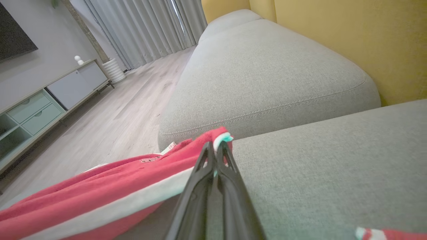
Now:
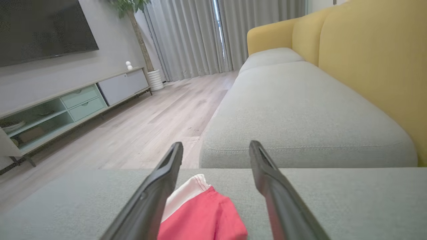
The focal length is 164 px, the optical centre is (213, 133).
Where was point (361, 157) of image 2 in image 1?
[321, 108]
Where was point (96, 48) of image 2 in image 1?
[35, 48]
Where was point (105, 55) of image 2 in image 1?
[47, 54]
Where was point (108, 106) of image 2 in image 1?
[67, 110]
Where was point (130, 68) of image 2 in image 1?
[81, 63]
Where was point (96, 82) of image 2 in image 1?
[44, 87]
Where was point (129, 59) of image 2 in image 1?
[77, 53]
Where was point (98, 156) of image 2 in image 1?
[66, 166]
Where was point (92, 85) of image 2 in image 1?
[41, 91]
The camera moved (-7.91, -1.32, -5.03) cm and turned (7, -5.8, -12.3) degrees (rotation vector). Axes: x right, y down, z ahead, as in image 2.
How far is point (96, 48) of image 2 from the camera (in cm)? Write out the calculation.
Same point in image 1: (35, 48)
Lens distortion: too large to triangulate
Depth by eye: about 222.8 cm
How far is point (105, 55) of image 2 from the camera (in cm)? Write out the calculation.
Same point in image 1: (47, 54)
Lens distortion: too large to triangulate
Depth by eye: about 243.8 cm
